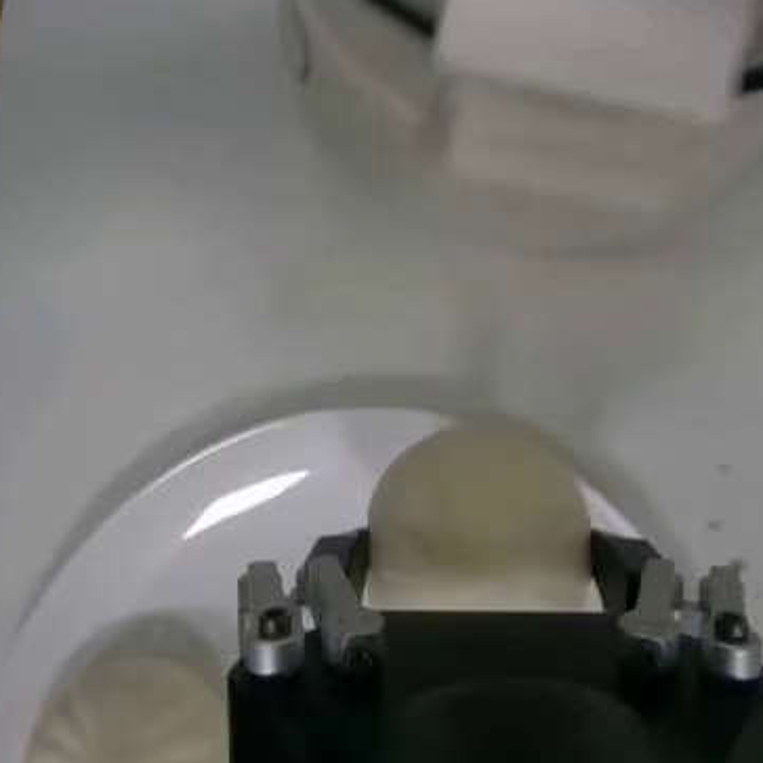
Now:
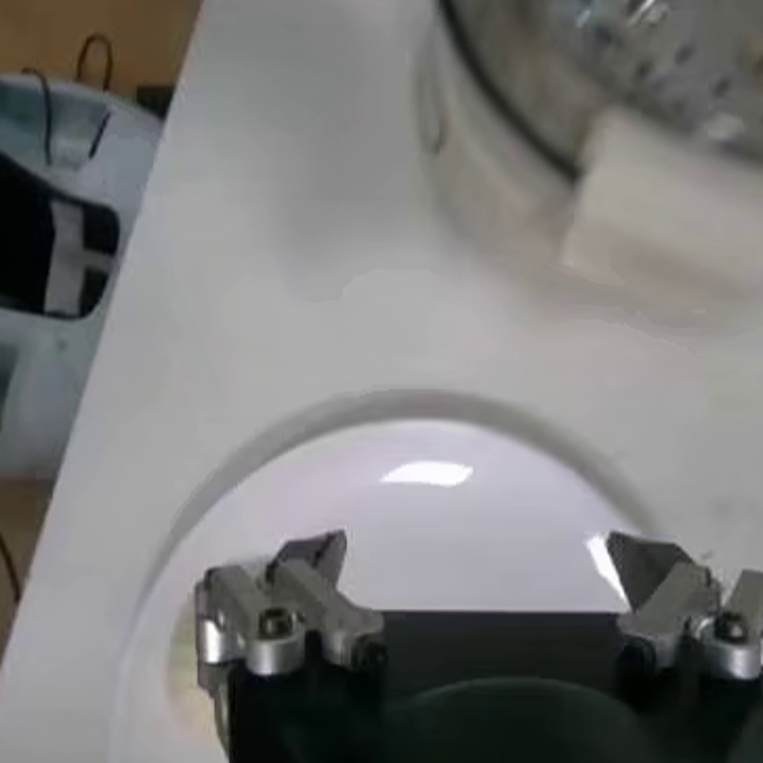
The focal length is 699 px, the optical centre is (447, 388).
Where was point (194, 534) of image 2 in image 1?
[50, 600]
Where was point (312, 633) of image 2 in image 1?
on the gripper
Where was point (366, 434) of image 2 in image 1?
[260, 439]
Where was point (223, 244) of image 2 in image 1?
[67, 237]
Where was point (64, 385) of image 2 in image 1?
out of view
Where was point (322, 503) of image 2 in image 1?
[218, 534]
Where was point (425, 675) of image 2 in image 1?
on the gripper
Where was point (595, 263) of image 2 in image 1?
[492, 155]
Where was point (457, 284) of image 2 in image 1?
[359, 243]
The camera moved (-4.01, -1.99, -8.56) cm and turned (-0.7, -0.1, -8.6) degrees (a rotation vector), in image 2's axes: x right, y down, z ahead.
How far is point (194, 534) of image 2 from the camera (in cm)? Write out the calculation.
In image 1: (50, 600)
Lens distortion: small
With the camera's turn undone = (50, 600) rotated by (0.7, 0.1, 8.6) degrees = (26, 529)
Disparity in x = 26 - 194 = -168 px
Pixels from centre = 26 - 447 = -421 px
Depth = (focal length * move right - pixels from centre * move ahead) / disparity = (699 * (-4.01) - (-421) * (-8.56)) / (-168) = (-2802.99 - 3603.76) / (-168) = -6406.75 / (-168) = 38.1 cm
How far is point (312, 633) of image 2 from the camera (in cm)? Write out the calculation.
In image 1: it moves with the camera, so can't triangulate
Depth ≈ 15.6 cm
